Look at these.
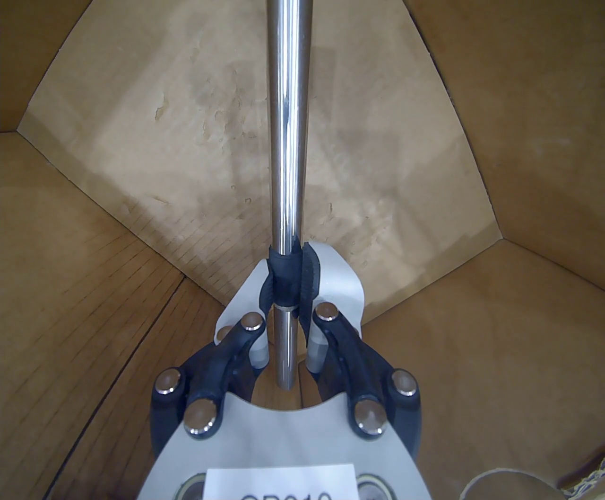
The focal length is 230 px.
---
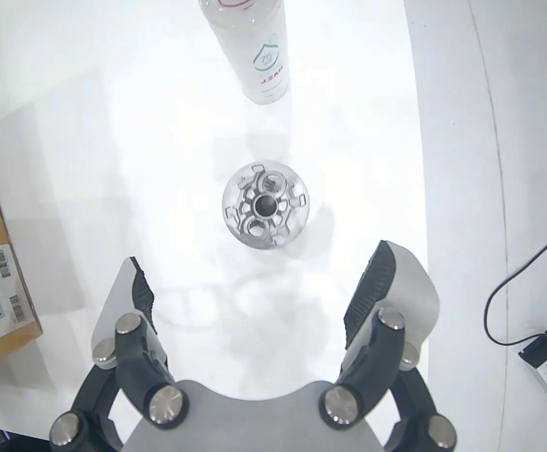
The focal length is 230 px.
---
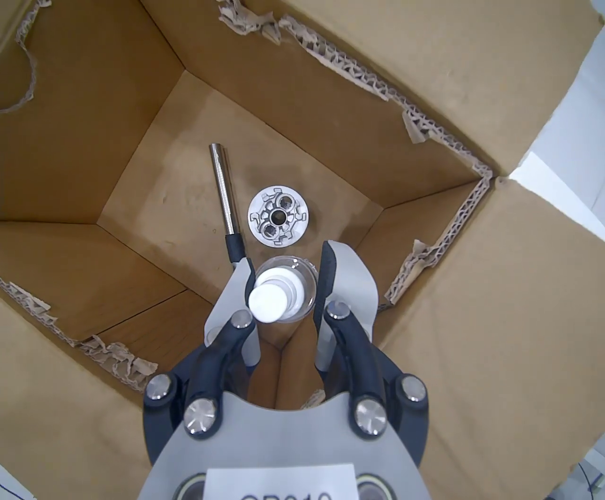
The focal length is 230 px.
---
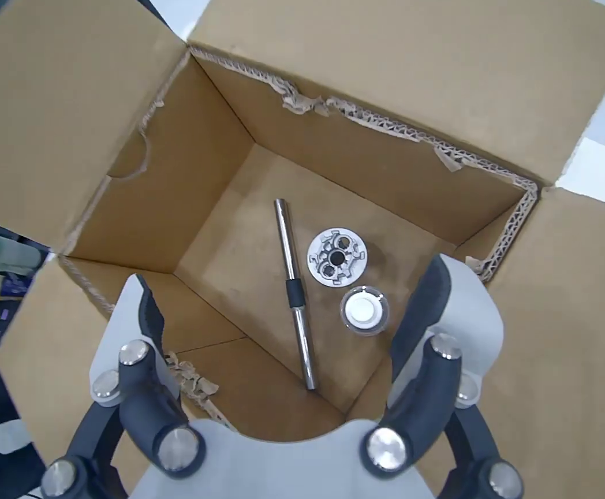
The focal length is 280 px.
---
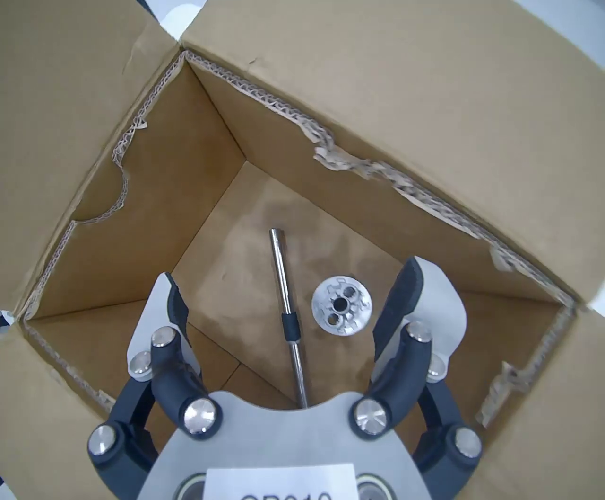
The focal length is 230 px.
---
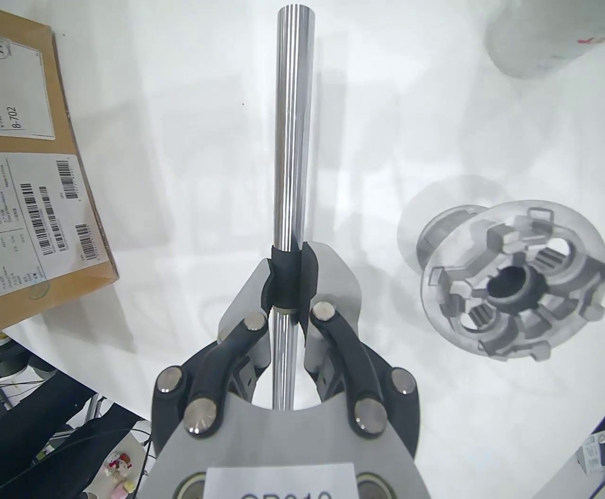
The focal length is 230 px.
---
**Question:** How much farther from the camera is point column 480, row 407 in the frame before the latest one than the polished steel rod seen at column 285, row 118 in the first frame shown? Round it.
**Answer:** 0.06 meters.

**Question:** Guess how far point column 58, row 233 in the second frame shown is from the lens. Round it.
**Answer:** 0.24 meters.

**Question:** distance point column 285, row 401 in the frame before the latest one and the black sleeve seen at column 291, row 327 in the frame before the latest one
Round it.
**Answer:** 0.09 meters.

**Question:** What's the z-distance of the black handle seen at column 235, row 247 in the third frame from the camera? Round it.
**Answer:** 0.26 meters.

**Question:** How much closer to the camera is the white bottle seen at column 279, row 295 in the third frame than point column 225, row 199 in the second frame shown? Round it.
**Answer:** 0.07 meters.

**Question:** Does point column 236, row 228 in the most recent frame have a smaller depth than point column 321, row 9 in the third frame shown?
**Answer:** Nope.

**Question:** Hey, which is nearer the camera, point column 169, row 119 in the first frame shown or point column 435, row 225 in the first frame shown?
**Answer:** Point column 169, row 119 in the first frame shown.

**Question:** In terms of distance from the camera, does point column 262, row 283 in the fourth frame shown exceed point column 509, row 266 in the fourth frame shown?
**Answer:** Yep.

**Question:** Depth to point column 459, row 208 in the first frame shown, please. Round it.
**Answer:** 0.17 meters.

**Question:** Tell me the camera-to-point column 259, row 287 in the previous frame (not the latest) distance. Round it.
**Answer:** 0.29 meters.

